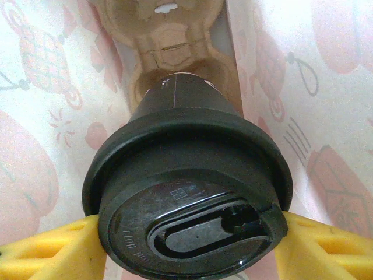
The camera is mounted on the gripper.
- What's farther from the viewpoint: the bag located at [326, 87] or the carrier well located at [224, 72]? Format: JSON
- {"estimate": "carrier well"}
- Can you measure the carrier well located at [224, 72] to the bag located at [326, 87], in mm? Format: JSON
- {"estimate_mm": 127}
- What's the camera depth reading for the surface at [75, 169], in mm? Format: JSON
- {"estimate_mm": 128}
